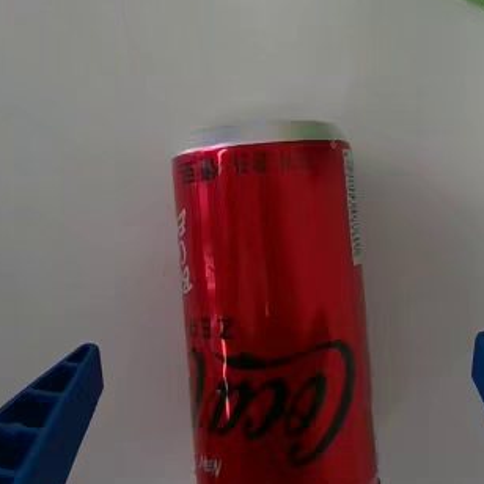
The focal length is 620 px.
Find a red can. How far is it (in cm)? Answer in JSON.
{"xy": [271, 247], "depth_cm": 15.6}
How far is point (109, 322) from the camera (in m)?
0.209
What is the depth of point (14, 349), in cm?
20.9
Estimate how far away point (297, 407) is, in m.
0.154
